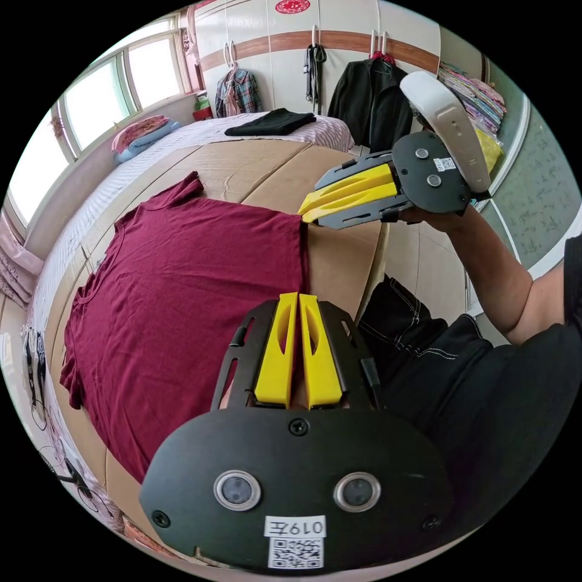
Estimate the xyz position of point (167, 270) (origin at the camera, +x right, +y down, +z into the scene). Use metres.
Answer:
(-0.204, -0.039, 0.229)

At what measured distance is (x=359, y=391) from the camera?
6.2 cm

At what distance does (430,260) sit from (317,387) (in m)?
1.424

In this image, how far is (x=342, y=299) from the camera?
21.8 cm

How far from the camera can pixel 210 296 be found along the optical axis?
0.692ft

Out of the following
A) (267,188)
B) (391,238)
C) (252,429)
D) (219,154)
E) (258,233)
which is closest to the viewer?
(252,429)

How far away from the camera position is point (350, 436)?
0.140ft

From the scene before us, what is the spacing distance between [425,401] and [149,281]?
43.0cm

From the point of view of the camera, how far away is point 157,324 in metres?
0.195

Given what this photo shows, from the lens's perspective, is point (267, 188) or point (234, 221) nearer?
point (234, 221)

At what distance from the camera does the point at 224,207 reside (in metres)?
0.279

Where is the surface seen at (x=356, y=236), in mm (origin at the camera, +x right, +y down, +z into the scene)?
(102, -94, 257)

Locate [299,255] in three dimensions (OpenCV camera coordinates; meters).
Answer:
(0.009, -0.054, 0.231)

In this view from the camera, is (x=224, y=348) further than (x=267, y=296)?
No

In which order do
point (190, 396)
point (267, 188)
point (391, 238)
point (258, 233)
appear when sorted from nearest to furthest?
point (190, 396), point (258, 233), point (267, 188), point (391, 238)

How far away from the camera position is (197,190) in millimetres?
305

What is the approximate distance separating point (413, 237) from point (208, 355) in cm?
148.5

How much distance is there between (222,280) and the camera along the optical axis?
22.0 cm

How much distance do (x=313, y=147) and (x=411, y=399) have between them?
0.633 metres

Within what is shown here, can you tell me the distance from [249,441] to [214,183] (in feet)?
1.509

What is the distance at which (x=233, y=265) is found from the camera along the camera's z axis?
0.228 meters

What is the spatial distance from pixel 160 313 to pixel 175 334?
0.045 meters

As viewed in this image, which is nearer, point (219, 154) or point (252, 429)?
point (252, 429)
